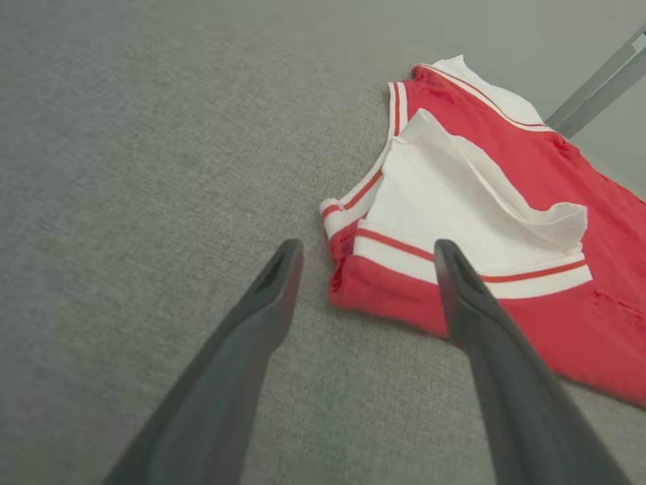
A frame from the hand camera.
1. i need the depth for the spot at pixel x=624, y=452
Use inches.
6.1 inches
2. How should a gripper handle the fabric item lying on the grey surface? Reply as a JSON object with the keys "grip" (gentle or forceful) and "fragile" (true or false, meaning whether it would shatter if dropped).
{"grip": "gentle", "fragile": false}
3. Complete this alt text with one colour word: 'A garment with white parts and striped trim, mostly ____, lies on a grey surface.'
Red
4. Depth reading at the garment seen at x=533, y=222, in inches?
7.0 inches
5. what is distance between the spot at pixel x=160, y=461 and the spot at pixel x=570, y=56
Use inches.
31.6 inches
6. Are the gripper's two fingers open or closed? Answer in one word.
Open
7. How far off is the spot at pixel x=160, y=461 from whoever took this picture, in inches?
2.1 inches
